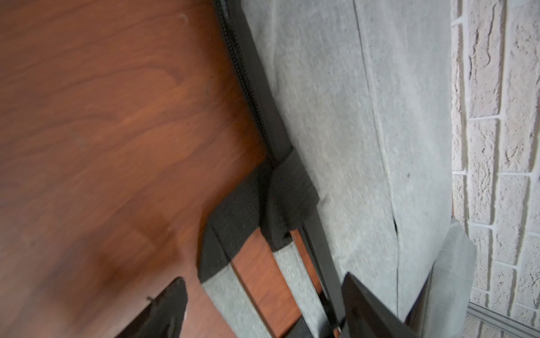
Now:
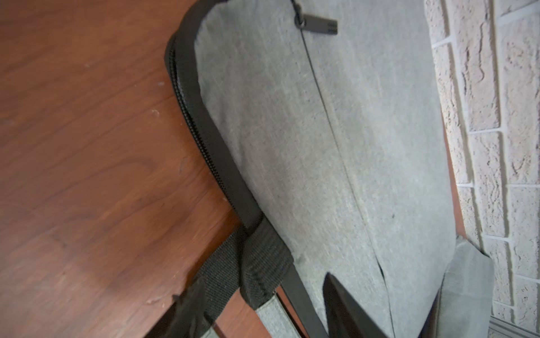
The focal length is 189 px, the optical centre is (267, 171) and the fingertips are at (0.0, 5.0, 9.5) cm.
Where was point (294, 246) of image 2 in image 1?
[321, 184]
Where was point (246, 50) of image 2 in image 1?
out of view
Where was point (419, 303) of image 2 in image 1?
[419, 269]
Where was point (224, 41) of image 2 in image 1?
out of view
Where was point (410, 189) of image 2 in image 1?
[424, 152]
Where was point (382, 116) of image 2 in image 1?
[407, 70]
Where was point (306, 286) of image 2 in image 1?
[327, 231]
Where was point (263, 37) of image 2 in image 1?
out of view
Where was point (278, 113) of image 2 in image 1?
[314, 39]
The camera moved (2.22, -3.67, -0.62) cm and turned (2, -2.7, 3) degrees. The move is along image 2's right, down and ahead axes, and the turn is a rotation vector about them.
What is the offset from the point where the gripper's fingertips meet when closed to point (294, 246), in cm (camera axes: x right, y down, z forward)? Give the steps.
Same point in image 1: (321, 184)
Lens distortion: small
With the camera's turn undone = (321, 184) rotated by (-2, 2.7, -3) degrees = (332, 188)
Disparity in y = 188 − 246 = -58 px
Pixels from centre = 188 − 171 = 17 px
Depth = (focal length × move down − pixels from centre × move ahead) ÷ disparity = (189 × (-3.67) − 17 × (-0.62)) ÷ (-58) = (-693.63 − (-10.54)) ÷ (-58) = -683.09 ÷ (-58) = 11.8 cm
Right of the camera ≈ 1.7 cm
Down from the camera ≈ 4.4 cm
From the fingertips = (right, down, depth) − fingertips = (1.7, 4.4, 11.8) − (0.0, 5.0, 9.5) = (1.7, -0.6, 2.3) cm
If I closed now, would that point be between the fingertips? no
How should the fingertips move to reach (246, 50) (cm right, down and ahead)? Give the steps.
Same point in image 1: out of view, so can't triangulate
Depth by eye ≈ 10.8 cm
Right of the camera ≈ -1.2 cm
Down from the camera ≈ -6.5 cm
From the fingertips = (right, down, depth) − fingertips = (-1.2, -6.5, 10.8) − (0.0, 5.0, 9.5) = (-1.2, -11.5, 1.3) cm
If I closed now, would that point be between the fingertips? no
